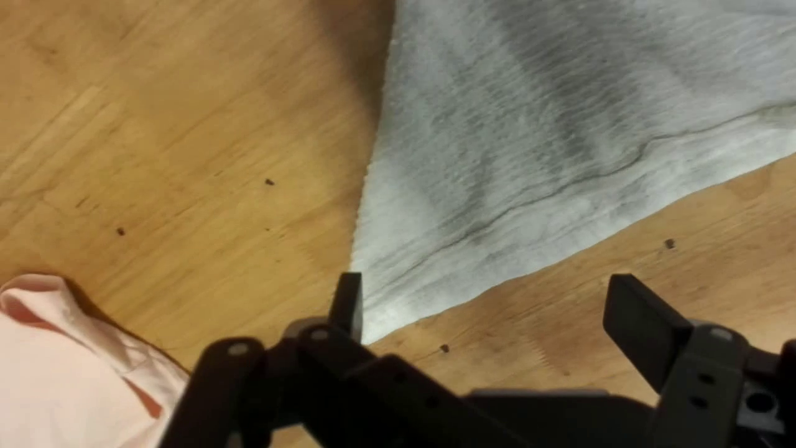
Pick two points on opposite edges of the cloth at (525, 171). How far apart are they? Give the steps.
Actual span ≈ 18.3 cm
Opposite edges: (368, 171), (748, 171)
Apparent span = 748 - 368 = 380 px
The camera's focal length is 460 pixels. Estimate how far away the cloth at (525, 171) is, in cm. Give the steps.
Distance from the camera = focal length × actual span / apparent span = 460 × 18.3 / 380 = 22.2 cm
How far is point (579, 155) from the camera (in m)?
0.218
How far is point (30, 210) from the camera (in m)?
0.248
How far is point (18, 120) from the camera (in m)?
0.226
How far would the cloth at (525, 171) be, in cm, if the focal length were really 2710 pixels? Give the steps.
Distance from the camera = focal length × actual span / apparent span = 2710 × 18.3 / 380 = 130.5 cm
